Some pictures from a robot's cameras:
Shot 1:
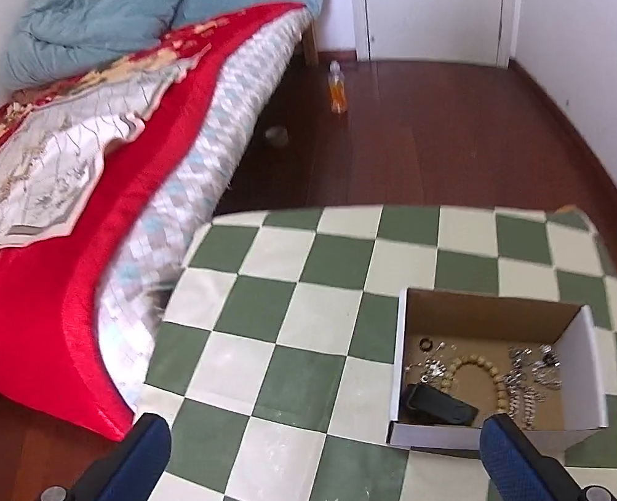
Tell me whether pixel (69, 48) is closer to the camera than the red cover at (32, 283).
no
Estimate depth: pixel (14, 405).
about 829 mm
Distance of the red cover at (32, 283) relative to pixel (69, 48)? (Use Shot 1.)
about 1596 mm
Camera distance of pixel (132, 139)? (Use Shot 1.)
about 668 mm
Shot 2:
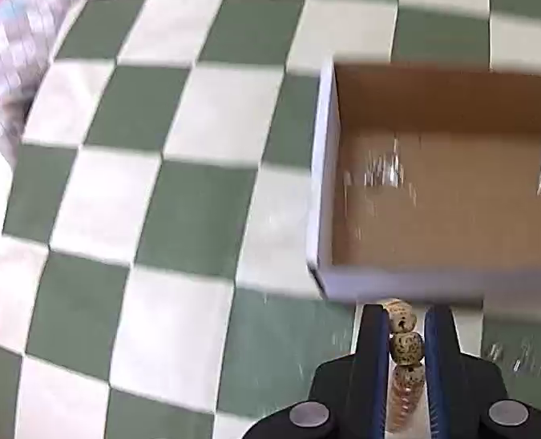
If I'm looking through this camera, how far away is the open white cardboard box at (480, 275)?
about 218 mm
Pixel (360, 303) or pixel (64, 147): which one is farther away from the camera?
pixel (64, 147)
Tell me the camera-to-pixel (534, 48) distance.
about 326 mm
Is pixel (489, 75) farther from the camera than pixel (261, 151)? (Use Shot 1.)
yes
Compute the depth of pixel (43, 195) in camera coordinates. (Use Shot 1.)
about 612 mm
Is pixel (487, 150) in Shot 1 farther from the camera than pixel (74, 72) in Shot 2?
yes
